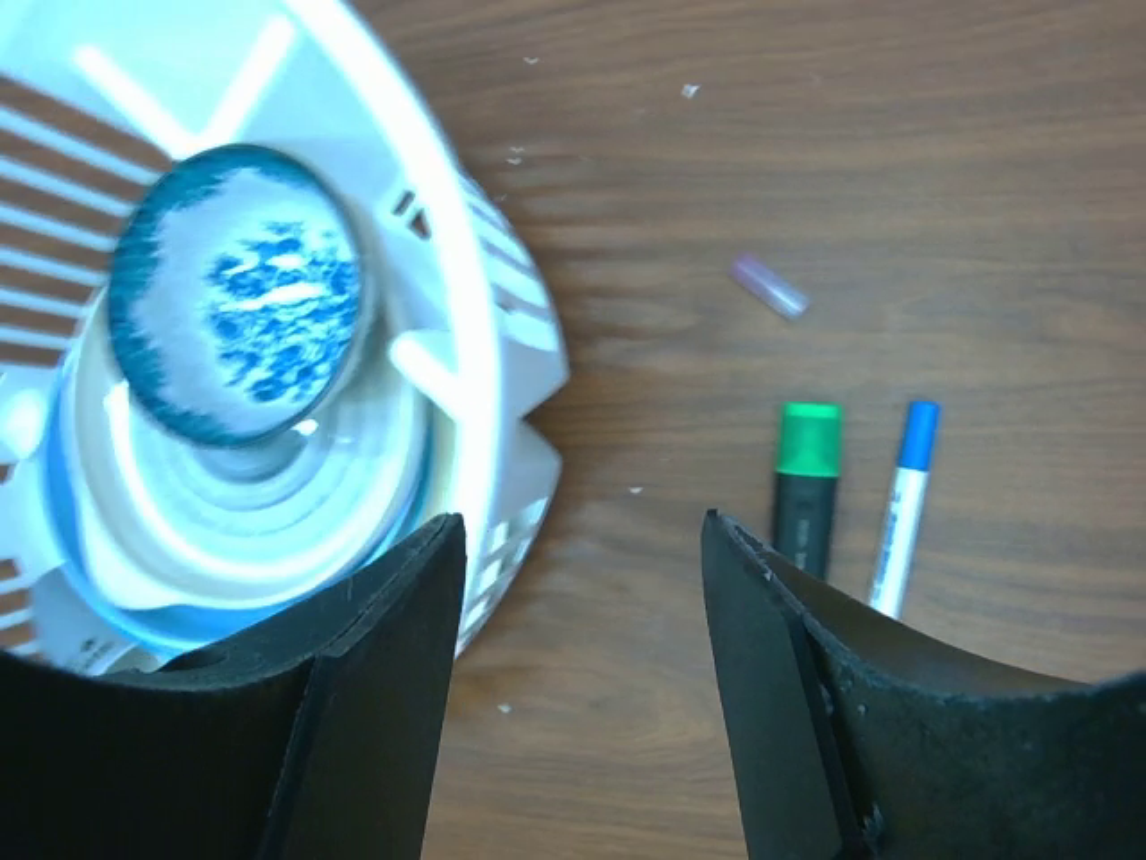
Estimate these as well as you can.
If this photo were mirrored left to right, would the blue cap at 921,430 end up on the right half?
no
From which side should air be blown at the bright green pen cap at 810,448 to move it toward the photo's middle, right or left?
right
